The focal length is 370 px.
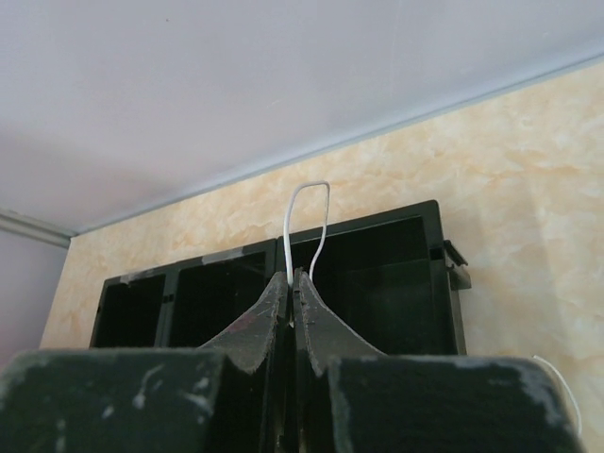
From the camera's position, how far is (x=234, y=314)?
380 millimetres

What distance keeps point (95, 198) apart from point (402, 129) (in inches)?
18.76

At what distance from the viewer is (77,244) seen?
2.170ft

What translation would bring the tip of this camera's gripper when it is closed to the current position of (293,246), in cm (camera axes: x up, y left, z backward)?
(0.7, 0.2, -12.6)

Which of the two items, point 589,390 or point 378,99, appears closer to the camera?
point 589,390

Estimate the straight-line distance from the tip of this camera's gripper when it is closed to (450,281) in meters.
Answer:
0.110

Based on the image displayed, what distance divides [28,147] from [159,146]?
17.1cm

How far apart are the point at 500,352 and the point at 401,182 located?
0.520 feet

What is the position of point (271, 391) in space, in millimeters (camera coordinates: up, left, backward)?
(-20, 4, -45)

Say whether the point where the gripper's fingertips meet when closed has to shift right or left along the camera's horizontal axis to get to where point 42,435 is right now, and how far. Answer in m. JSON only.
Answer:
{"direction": "left", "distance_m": 0.017}

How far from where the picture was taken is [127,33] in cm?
29.8

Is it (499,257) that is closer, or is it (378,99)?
(499,257)

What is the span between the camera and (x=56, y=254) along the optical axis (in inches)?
27.47

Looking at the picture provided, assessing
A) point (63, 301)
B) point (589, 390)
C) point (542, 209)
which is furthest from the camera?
point (63, 301)

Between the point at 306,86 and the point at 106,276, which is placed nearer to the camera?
the point at 306,86

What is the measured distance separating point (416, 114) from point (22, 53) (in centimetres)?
36.1

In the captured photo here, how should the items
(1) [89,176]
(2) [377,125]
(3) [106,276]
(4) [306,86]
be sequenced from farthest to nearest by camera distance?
(3) [106,276], (1) [89,176], (2) [377,125], (4) [306,86]

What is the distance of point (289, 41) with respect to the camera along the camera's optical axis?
297 millimetres

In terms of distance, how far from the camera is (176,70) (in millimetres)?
331

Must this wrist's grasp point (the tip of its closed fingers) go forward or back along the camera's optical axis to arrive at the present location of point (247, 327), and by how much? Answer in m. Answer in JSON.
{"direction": "back", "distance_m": 0.060}

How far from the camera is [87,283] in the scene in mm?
592

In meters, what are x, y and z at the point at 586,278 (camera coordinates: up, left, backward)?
(-0.031, -0.180, -0.232)

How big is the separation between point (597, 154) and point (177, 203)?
1.539 feet

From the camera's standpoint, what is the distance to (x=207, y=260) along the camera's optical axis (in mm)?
320

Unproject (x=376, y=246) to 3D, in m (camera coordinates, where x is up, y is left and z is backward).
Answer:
(-0.013, -0.054, -0.272)

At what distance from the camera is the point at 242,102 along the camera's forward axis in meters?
0.365

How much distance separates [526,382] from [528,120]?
12.46 inches
